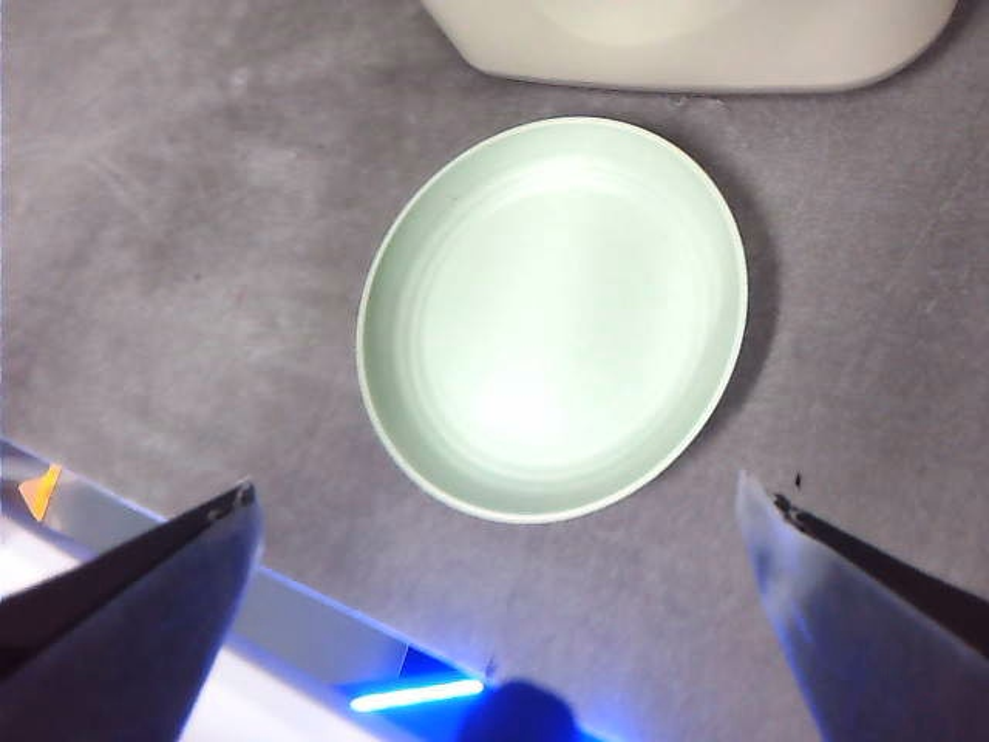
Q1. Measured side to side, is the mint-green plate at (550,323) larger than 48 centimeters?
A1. No.

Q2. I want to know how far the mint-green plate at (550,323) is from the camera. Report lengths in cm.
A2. 34.5

